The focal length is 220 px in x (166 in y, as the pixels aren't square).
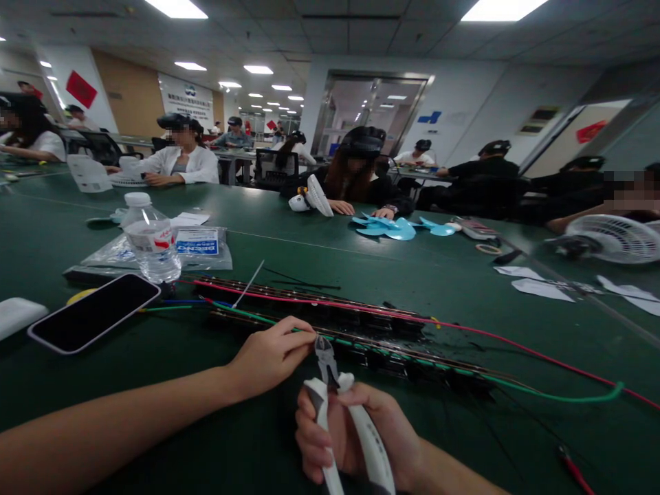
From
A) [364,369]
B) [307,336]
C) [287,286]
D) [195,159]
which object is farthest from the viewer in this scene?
[195,159]

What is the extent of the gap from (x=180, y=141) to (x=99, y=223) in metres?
1.109

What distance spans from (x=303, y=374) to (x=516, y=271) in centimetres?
73.3

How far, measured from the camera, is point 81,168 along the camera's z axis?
0.671 meters

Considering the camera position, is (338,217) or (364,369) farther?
(338,217)

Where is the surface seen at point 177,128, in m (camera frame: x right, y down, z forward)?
(-0.954, -1.009, 1.207)

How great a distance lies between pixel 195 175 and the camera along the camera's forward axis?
1.128 metres

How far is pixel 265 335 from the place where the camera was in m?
0.264

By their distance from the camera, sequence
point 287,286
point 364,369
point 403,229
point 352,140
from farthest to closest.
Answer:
point 352,140
point 403,229
point 287,286
point 364,369

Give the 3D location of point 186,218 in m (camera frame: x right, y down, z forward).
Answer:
(-0.507, -0.140, 0.689)

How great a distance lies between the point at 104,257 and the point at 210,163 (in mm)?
1208

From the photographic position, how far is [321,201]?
0.836 meters

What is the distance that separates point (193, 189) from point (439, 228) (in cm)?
125.4

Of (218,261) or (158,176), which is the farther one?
(158,176)

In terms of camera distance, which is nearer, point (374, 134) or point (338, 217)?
point (338, 217)

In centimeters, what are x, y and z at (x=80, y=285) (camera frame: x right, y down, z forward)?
(-49.8, 10.3, 34.3)

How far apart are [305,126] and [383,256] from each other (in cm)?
627.4

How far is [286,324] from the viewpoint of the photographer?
0.283 metres

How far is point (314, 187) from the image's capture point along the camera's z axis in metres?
0.820

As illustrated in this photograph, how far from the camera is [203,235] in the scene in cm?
53.9

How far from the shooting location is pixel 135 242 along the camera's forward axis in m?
0.302

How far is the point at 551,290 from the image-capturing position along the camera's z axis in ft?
2.300

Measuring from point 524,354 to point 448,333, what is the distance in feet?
0.373
